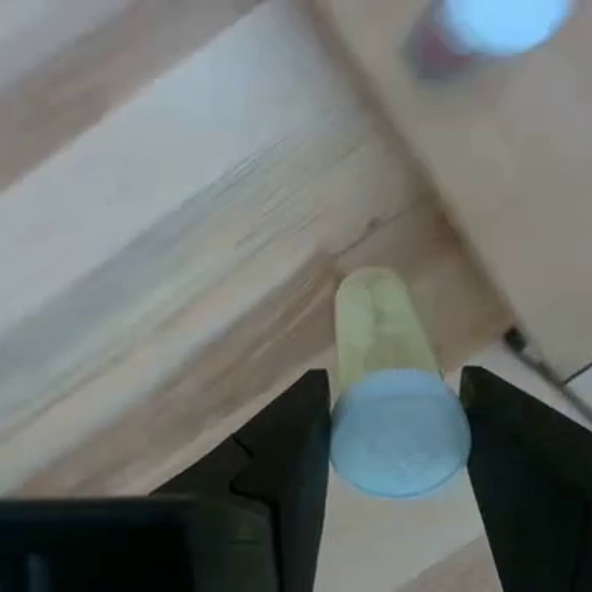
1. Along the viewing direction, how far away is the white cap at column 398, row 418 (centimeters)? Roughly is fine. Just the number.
9
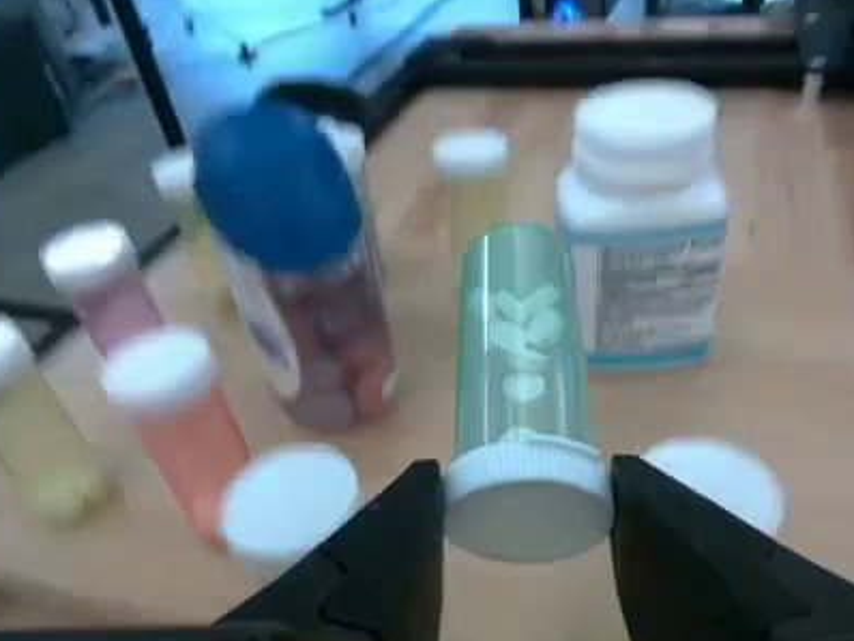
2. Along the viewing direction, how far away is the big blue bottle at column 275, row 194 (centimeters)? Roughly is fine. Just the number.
18
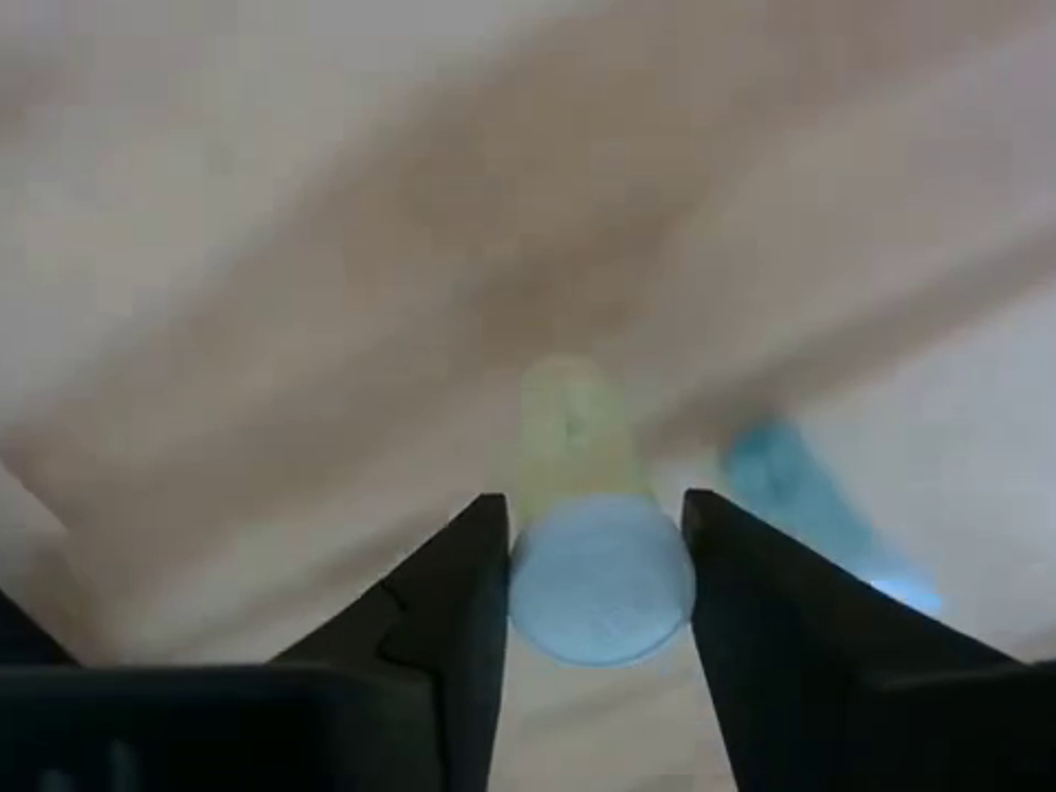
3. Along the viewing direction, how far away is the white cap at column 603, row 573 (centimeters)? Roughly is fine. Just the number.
9
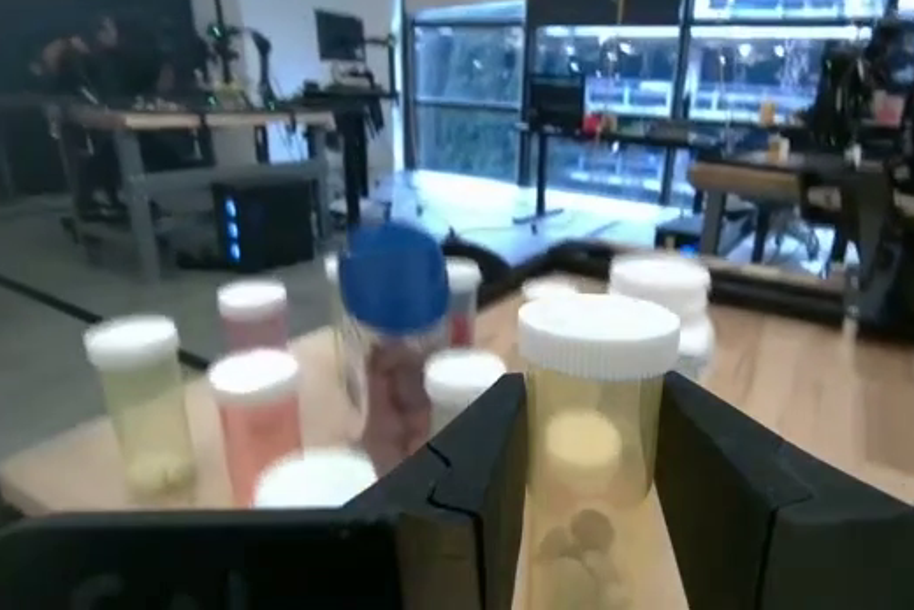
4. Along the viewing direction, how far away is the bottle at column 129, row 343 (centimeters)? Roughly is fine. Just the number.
19
